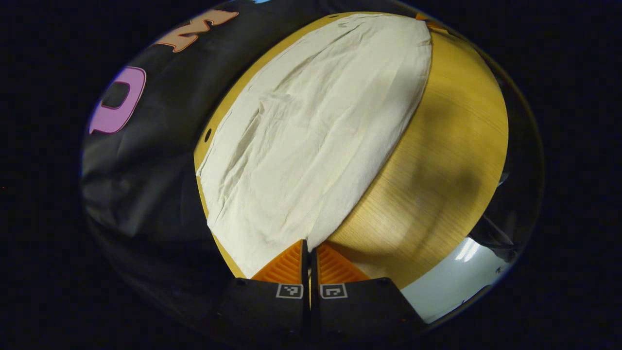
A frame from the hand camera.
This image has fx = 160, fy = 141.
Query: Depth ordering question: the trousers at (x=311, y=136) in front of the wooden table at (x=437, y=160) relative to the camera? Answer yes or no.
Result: no
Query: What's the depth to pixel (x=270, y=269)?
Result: around 86mm
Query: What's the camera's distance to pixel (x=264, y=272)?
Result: around 81mm
